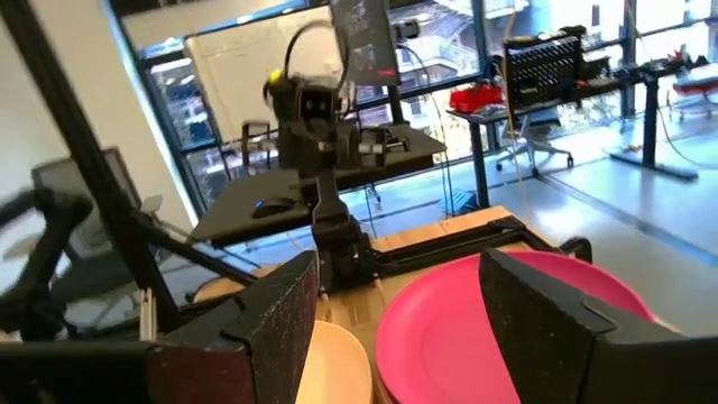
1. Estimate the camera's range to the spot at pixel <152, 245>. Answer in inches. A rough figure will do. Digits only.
26
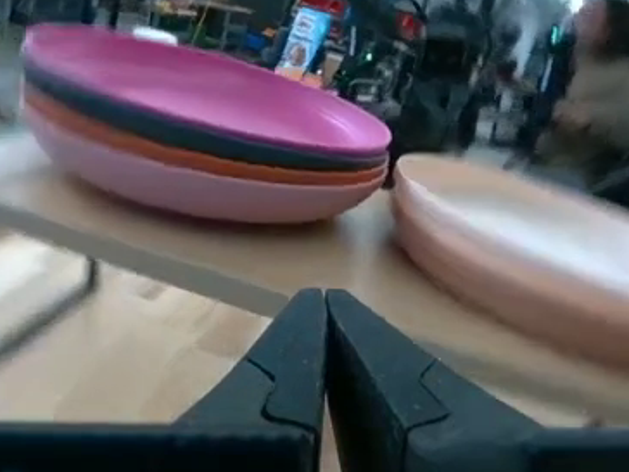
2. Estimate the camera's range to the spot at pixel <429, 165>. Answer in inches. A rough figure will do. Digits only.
14
